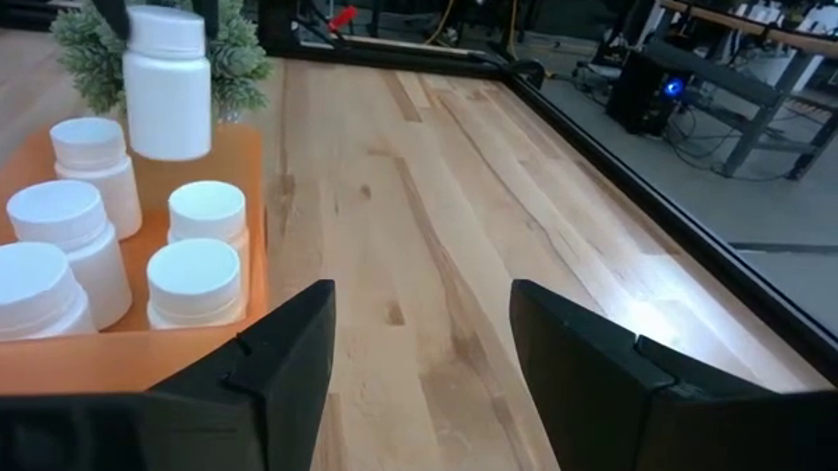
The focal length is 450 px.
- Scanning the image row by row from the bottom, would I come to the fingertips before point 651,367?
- nope
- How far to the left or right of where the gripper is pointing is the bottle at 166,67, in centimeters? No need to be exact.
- left 12 cm
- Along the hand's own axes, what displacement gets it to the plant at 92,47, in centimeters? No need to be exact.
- left 21 cm; up 6 cm; forward 23 cm
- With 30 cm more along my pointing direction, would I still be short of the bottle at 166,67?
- nope
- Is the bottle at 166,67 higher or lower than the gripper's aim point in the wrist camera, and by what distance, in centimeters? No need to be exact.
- up 5 cm
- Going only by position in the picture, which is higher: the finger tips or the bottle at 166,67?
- the bottle at 166,67
